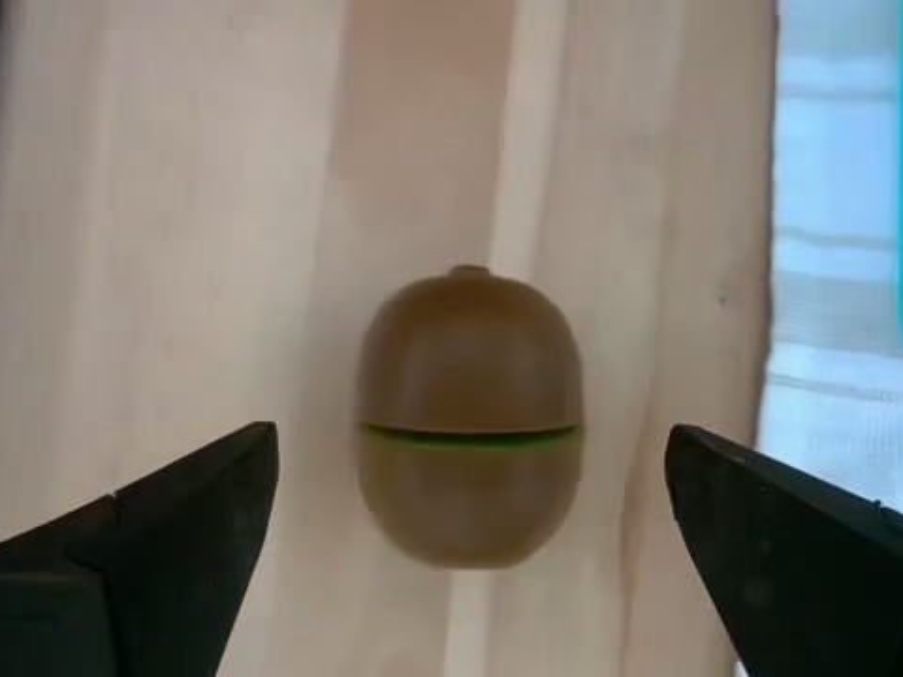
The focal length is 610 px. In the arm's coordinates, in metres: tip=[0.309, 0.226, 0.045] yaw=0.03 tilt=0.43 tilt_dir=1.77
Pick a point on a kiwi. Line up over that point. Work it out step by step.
Kiwi: at (471, 442)
Going straight down, the gripper lands at: (475, 448)
Error right in the picture ≈ -0.001 m
Error up in the picture ≈ 0.001 m
Picture right, in the arm's axes = (cos(yaw), sin(yaw)) = (cos(0.03), sin(0.03)) = (1.000, 0.030)
Picture up, in the arm's axes = (-sin(yaw), cos(yaw)) = (-0.030, 1.000)
Move = error right × picture right + error up × picture up = -0.001 × (1.000, 0.030) + 0.001 × (-0.030, 1.000) = (-0.001, 0.001) m
Target = tip + move = (0.309, 0.226) + (-0.001, 0.001) = (0.308, 0.227) m
Distance to move = √((-0.001)² + 0.001²) = 0.001 m
Lined up before moving (within 0.02 m)? 0.001 < 0.02, so yes
